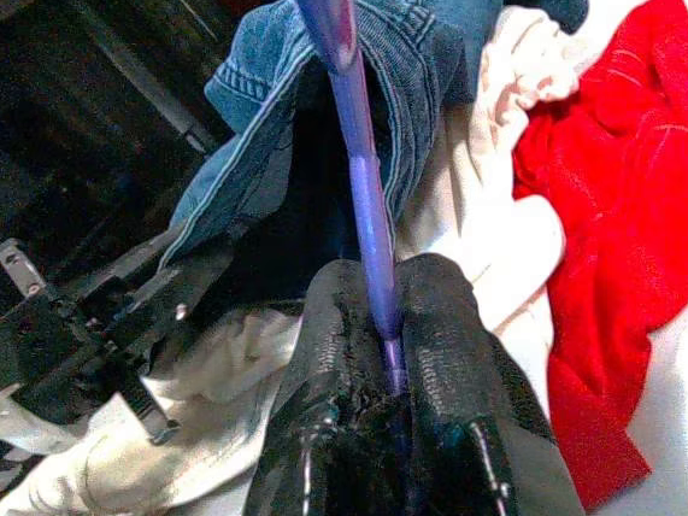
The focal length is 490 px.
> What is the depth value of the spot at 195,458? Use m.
About 0.278m
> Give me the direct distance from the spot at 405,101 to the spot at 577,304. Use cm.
About 11.2cm
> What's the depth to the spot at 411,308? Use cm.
About 7.5cm
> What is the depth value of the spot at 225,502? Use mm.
About 273mm
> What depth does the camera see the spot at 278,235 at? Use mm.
About 271mm
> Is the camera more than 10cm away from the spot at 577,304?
Yes
